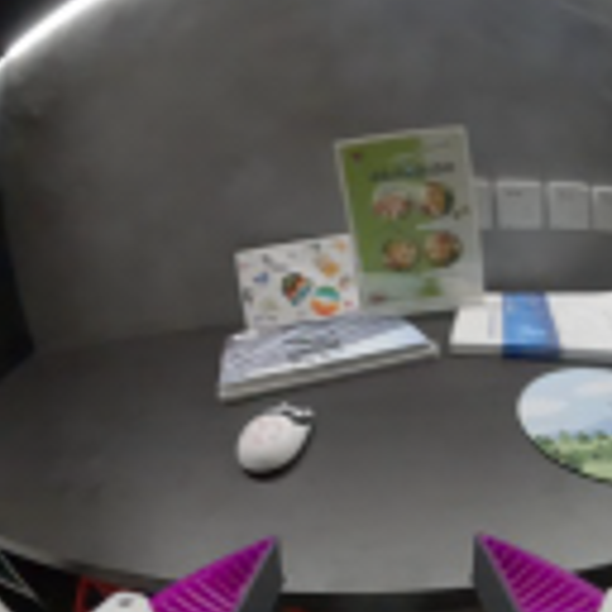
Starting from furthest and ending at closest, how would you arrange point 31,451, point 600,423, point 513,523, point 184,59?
point 184,59 → point 31,451 → point 600,423 → point 513,523

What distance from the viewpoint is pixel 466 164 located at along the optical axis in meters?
0.622

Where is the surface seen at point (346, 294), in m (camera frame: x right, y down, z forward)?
(0.073, -0.023, 0.768)

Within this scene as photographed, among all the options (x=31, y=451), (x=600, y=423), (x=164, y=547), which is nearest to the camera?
(x=164, y=547)

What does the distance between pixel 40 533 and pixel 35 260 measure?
0.804 metres

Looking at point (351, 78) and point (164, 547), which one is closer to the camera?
point (164, 547)

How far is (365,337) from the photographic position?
0.636 meters

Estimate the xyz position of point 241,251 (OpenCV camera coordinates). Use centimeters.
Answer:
(-12.8, -11.1, 81.6)

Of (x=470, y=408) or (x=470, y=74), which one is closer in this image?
(x=470, y=408)

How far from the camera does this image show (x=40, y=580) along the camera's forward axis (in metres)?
0.964

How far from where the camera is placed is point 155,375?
0.674 m

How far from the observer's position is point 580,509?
247mm

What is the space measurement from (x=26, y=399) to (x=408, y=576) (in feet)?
2.650

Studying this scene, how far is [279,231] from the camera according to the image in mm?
791

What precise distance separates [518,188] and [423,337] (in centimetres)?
35.0

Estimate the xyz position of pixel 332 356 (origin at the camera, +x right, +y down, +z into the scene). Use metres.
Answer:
(0.037, 0.070, 0.591)

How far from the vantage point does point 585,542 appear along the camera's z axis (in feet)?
0.703

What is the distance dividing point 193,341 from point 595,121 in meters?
0.900

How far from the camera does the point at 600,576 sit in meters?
0.193

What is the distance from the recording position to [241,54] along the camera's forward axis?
0.701 metres

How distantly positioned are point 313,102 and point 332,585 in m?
0.739

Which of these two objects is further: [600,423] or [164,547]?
[600,423]

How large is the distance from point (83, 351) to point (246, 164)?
58.3 cm
